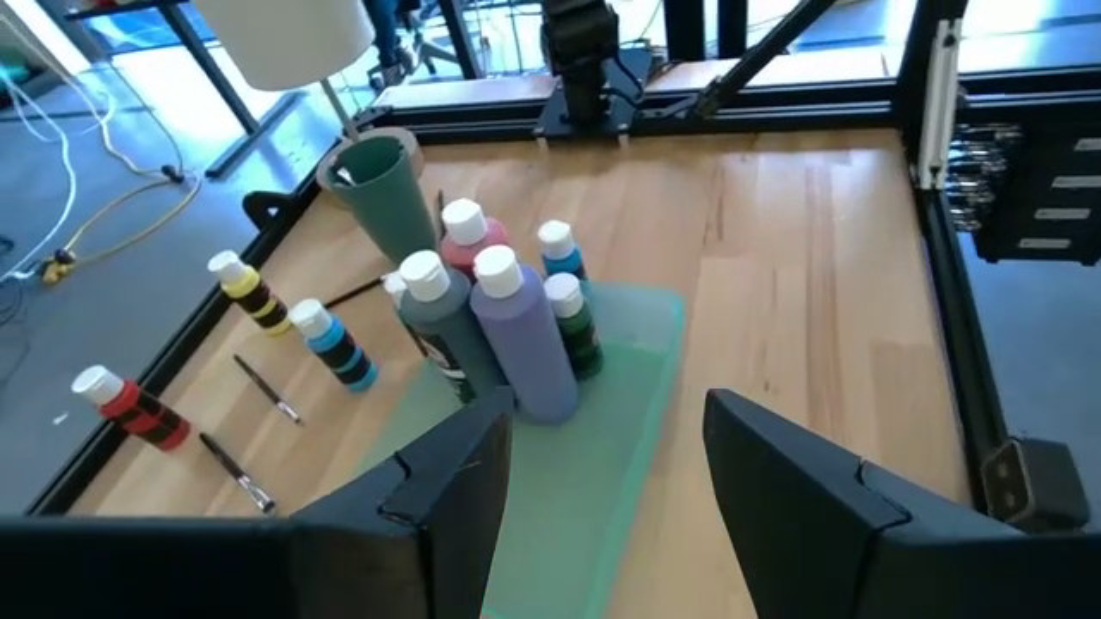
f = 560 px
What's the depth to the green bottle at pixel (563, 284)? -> I'd estimate 40.9 cm.
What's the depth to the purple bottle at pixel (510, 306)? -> I'd estimate 35.4 cm.
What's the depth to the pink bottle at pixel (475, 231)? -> I'd estimate 38.8 cm.
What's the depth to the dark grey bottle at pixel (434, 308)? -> I'd estimate 36.4 cm.
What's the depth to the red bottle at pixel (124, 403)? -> I'd estimate 47.3 cm.
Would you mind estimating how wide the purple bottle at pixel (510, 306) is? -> 4.6 cm, roughly.
